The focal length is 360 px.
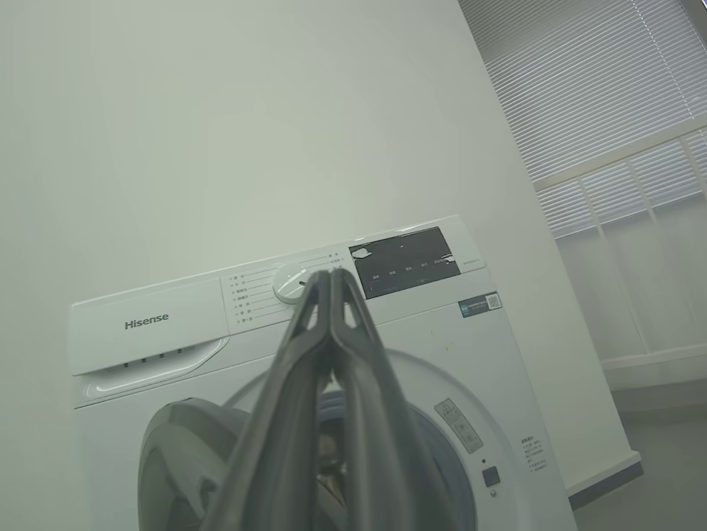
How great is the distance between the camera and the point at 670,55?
1734 millimetres

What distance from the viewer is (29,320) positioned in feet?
3.117

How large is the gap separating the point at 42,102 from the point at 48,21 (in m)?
0.332

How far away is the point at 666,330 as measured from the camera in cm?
179.9

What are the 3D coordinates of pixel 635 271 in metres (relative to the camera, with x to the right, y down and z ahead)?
(1.449, 0.032, 1.829)

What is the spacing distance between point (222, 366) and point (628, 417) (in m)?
1.794

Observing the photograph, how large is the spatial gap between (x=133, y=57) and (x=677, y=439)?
2.327 meters

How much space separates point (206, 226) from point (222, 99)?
446mm

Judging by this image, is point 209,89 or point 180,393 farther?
point 209,89

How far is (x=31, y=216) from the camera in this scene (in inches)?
39.50

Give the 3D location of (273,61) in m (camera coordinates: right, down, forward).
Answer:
(-0.282, -0.721, 1.236)

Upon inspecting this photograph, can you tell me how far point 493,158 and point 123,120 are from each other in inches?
49.76

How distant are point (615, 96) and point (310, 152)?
1.770 m

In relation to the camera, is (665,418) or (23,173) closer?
(23,173)

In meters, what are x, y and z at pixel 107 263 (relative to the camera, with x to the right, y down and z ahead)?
(-0.710, -0.005, 1.015)

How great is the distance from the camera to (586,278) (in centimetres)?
184.1

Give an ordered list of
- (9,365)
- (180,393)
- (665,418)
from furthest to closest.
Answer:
1. (665,418)
2. (9,365)
3. (180,393)

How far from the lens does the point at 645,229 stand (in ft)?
5.931

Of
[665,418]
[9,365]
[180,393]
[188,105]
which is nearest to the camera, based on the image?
[180,393]

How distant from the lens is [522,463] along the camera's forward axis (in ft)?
1.648

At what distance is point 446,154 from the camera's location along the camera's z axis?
4.210 ft

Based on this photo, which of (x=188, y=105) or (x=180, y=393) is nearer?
(x=180, y=393)

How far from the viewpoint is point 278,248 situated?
1.100 meters
